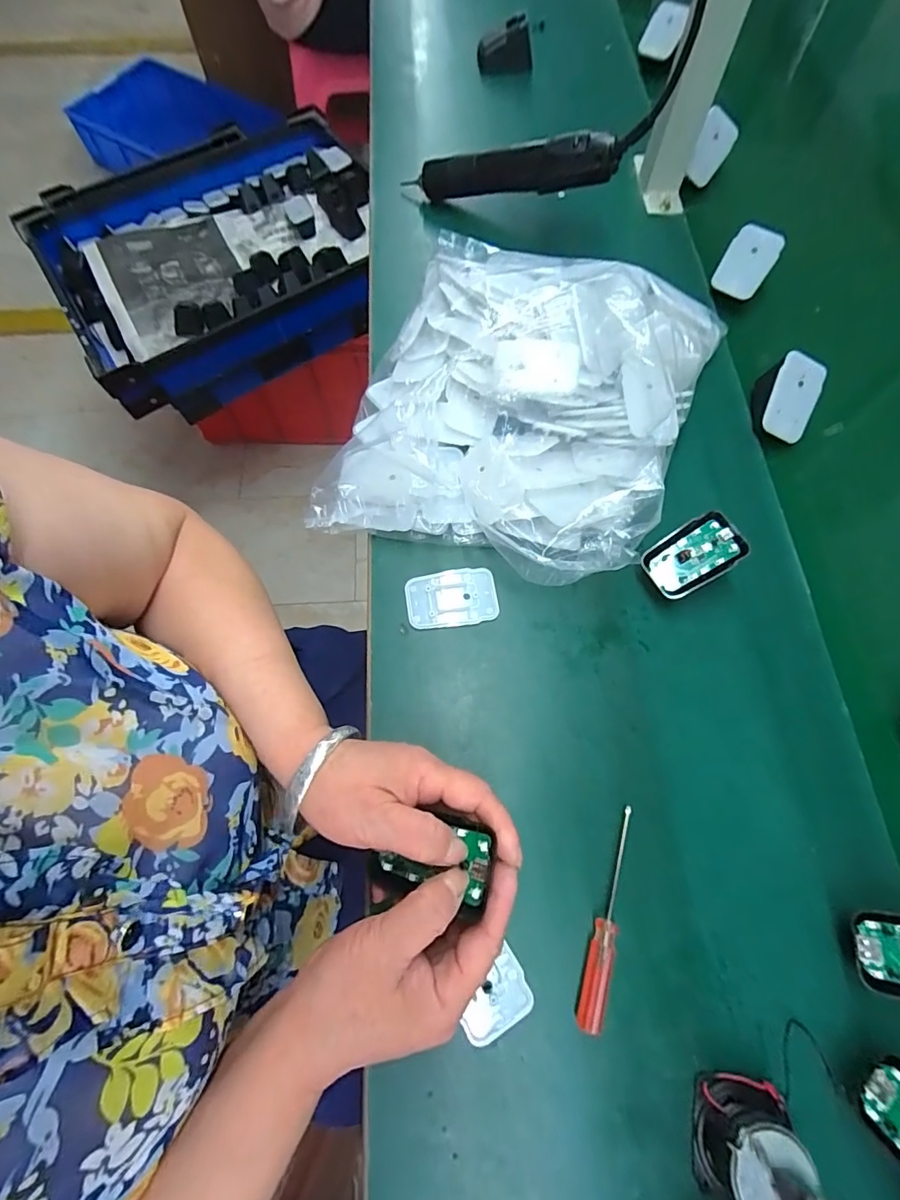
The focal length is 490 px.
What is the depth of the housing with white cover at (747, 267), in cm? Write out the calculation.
Edge pixels: (767, 229), (729, 298)
Actual size parallel to the image plane ≈ 7.8 cm
Size in the image = √((767 − 729)² + (298 − 229)²) = 79 px
Distance = focal length × actual size ÷ size in the image = 490 × 7.8 ÷ 79 = 48.4 cm
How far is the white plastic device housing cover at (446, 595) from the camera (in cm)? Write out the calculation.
Edge pixels: (405, 605), (496, 592)
Actual size parallel to the image plane ≈ 7.2 cm
Size in the image = √((496 − 405)² + (605 − 592)²) = 92 px
Distance = focal length × actual size ÷ size in the image = 490 × 7.2 ÷ 92 = 38.3 cm
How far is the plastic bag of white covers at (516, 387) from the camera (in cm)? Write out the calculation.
Edge pixels: (637, 265), (526, 580)
Actual size parallel to the image plane ≈ 28.0 cm
Size in the image = √((637 − 526)² + (580 − 265)²) = 334 px
Distance = focal length × actual size ÷ size in the image = 490 × 28.0 ÷ 334 = 41.1 cm
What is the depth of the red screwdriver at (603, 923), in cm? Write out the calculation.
Edge pixels: (627, 804), (586, 1034)
Actual size parallel to the image plane ≈ 14.7 cm
Size in the image = √((627 − 586)² + (1034 − 804)²) = 234 px
Distance = focal length × actual size ÷ size in the image = 490 × 14.7 ÷ 234 = 30.8 cm
